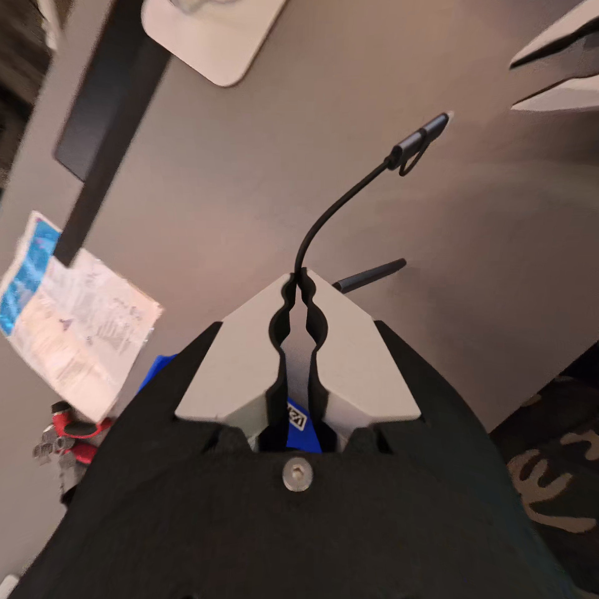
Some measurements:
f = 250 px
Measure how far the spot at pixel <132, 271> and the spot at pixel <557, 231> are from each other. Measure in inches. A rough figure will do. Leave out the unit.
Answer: 20
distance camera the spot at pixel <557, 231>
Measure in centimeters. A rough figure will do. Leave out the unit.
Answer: 24
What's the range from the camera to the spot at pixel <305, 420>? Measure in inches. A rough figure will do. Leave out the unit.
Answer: 12
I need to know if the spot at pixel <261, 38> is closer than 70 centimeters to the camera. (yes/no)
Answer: yes
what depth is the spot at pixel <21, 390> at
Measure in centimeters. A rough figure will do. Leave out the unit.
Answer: 47
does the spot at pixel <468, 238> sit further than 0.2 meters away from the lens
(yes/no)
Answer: yes
